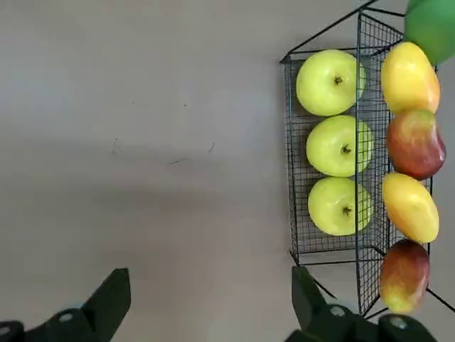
I need the approach-axis distance from the fingertips to the green apple near <325, 87>.

I'd say 30.8 cm.

Across and up/down, how far is the green apple near <325, 87> from where the TCP is pointing?

Translate 16.5 cm right and 15.7 cm up.

